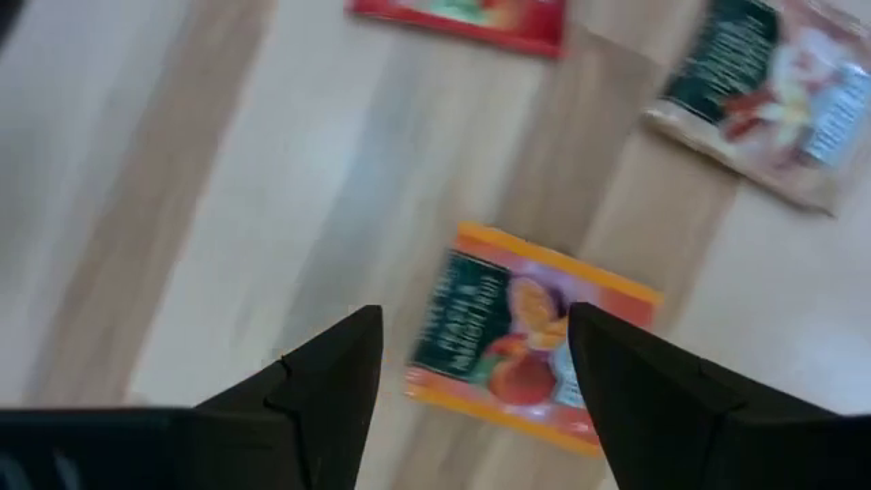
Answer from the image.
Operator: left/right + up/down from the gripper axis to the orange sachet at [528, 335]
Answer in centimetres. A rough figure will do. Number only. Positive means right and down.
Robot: [2, 3]
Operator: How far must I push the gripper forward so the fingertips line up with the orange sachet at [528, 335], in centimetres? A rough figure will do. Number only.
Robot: 4
